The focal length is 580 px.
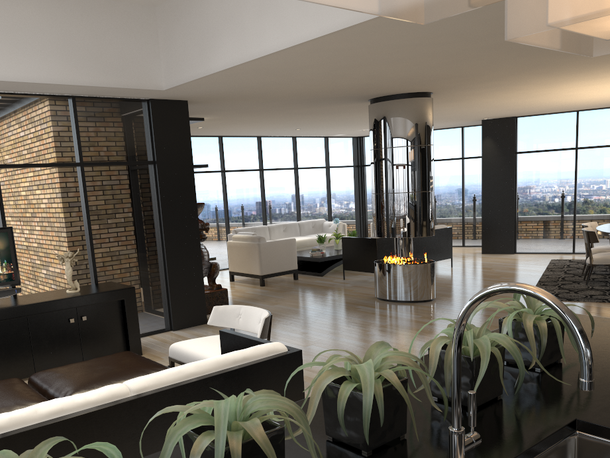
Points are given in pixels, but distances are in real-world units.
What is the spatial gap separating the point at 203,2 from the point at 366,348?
364 centimetres

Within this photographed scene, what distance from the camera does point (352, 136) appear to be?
1451 cm

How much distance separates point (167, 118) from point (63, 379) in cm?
388

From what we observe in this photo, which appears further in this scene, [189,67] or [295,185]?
[295,185]

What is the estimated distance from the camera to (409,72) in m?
6.24

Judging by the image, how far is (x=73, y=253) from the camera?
637 cm

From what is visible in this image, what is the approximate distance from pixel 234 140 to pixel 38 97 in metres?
6.47

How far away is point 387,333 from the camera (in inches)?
253

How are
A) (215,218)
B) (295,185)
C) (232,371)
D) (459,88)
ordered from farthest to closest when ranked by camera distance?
(295,185)
(215,218)
(459,88)
(232,371)

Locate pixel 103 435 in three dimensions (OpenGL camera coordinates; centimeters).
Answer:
(-91, -93, -254)

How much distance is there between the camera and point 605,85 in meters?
8.23

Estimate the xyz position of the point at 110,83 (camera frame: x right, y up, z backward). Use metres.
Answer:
(-1.94, 1.43, -5.98)

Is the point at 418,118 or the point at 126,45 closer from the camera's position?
the point at 126,45

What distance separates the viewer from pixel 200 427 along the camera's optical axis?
115 cm

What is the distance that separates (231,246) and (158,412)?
9.40m

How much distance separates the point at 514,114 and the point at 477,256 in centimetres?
282

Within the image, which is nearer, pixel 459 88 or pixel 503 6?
pixel 503 6

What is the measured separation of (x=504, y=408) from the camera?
1510mm

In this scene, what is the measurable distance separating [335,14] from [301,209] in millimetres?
9413

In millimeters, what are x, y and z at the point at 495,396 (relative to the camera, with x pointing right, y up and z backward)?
(523, -458, -1569)

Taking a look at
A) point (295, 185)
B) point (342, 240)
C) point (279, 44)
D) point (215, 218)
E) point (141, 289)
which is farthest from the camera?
point (295, 185)

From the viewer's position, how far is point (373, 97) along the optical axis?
789 cm

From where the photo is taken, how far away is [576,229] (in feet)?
38.2
